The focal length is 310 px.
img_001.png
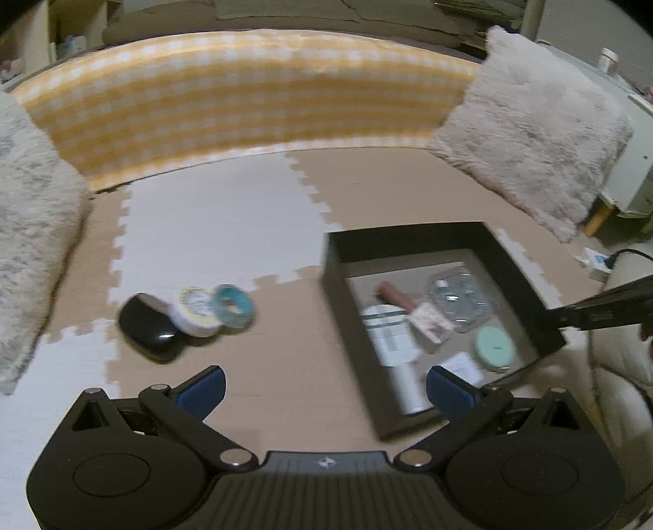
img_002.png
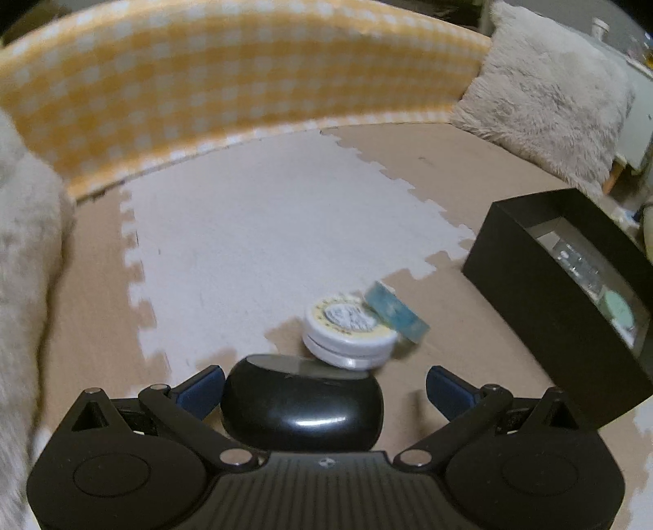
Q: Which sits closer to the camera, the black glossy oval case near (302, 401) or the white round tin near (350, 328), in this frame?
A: the black glossy oval case
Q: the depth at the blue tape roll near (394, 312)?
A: ~0.178 m
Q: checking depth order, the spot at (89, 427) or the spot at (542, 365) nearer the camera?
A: the spot at (89, 427)
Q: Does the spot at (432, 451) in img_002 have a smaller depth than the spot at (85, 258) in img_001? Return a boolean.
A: true
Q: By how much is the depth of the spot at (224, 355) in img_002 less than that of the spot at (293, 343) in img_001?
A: 0.108 m
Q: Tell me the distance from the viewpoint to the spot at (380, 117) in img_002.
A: ~0.458 m
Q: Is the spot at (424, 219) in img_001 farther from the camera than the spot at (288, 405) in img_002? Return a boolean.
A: true
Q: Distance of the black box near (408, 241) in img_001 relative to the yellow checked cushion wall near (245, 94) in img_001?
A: ~0.337 m
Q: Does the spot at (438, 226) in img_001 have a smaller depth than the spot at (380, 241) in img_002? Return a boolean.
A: false
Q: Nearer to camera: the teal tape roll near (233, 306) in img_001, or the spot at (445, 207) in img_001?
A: the teal tape roll near (233, 306) in img_001
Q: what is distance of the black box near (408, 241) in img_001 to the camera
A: ~0.319 m
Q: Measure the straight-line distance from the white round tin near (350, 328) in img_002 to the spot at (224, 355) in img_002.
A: ~0.081 m
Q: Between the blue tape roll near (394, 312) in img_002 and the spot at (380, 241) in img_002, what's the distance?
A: ~0.093 m
